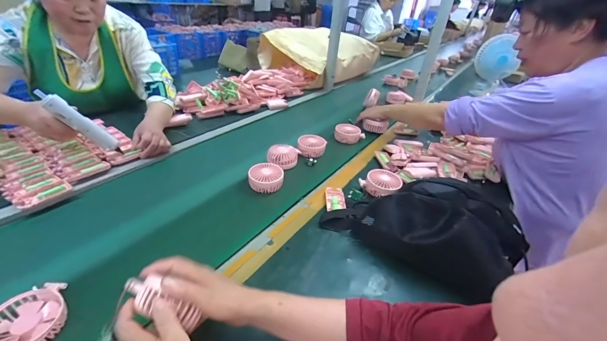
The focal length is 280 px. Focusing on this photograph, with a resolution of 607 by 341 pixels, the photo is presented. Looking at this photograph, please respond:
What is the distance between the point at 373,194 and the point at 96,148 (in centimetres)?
75.6

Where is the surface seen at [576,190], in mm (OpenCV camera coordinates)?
(684, 49, 697)

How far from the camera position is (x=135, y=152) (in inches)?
30.19

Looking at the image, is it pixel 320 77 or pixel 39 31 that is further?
pixel 320 77

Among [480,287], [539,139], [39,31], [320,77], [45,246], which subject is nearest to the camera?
[480,287]

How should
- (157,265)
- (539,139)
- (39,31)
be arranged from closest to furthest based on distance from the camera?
(157,265), (539,139), (39,31)

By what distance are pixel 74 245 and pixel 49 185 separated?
145mm

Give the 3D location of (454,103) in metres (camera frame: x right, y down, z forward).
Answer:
(0.408, -0.182, 0.753)

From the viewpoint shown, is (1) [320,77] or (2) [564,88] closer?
(2) [564,88]

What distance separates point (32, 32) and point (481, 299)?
132.6cm

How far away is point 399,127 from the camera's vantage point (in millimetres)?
1020

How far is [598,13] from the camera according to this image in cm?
61.7

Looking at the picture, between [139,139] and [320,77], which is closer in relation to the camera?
[139,139]

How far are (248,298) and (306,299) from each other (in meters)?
0.08

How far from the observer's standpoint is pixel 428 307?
0.36 metres

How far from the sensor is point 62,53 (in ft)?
2.86

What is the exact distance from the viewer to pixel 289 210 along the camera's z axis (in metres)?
0.64

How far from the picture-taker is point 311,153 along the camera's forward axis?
838 millimetres

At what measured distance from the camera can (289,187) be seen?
743mm

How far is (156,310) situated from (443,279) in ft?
1.56

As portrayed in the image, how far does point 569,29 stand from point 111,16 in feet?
4.29

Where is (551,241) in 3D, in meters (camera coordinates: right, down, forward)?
(0.675, 0.194, 0.758)

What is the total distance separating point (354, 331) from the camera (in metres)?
0.36
